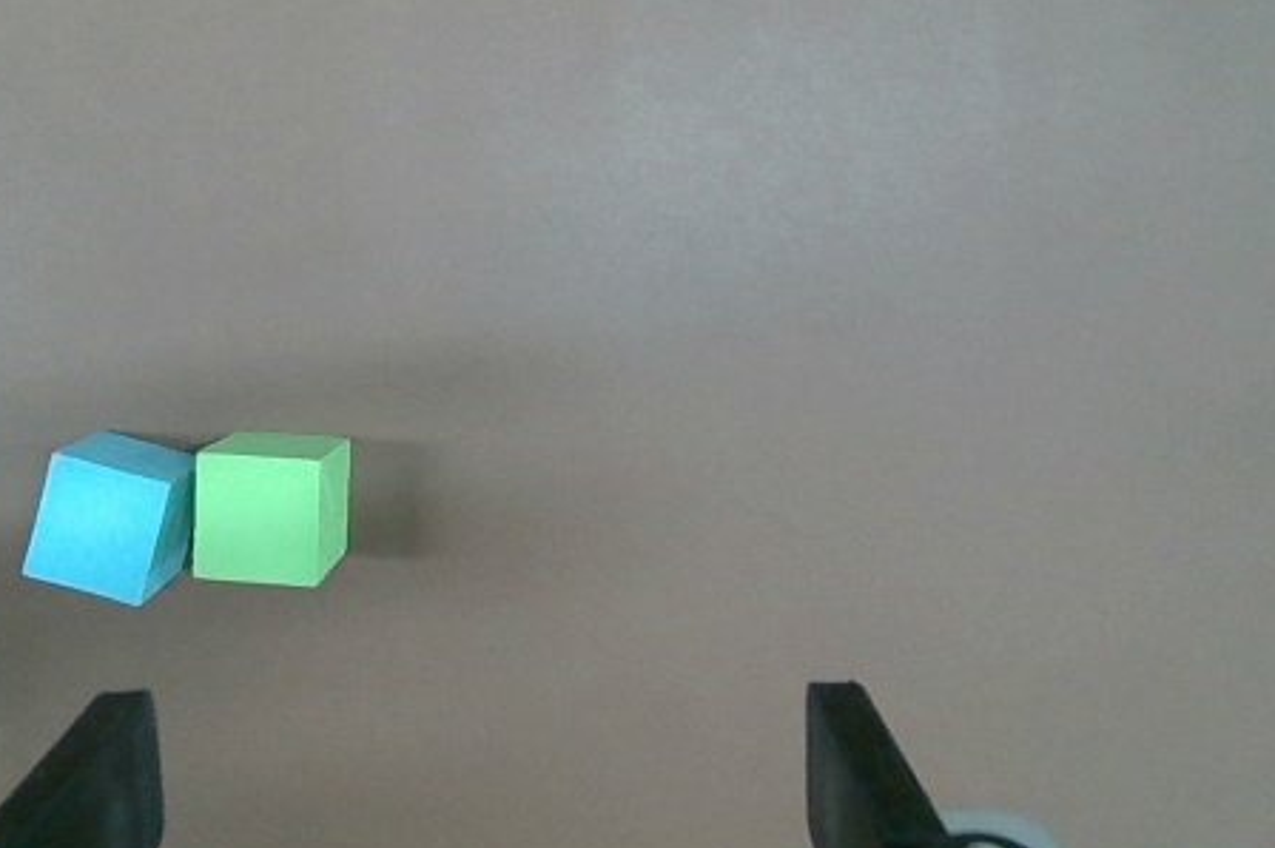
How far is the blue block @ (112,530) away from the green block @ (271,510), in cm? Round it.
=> approx. 8 centimeters
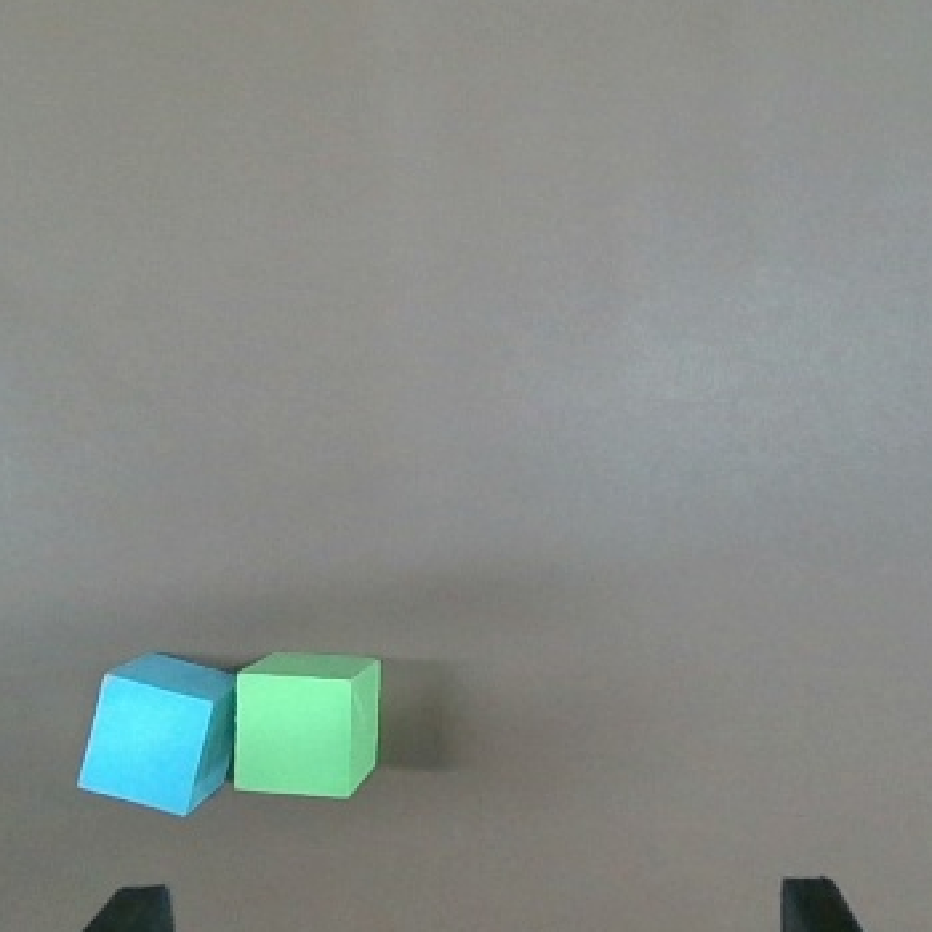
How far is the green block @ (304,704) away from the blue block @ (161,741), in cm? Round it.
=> approx. 8 centimeters
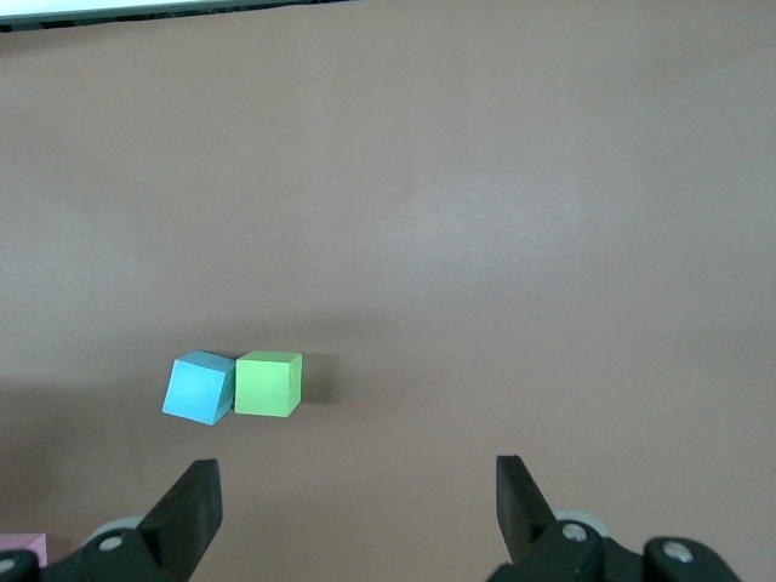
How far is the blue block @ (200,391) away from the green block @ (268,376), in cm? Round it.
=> approx. 8 centimeters
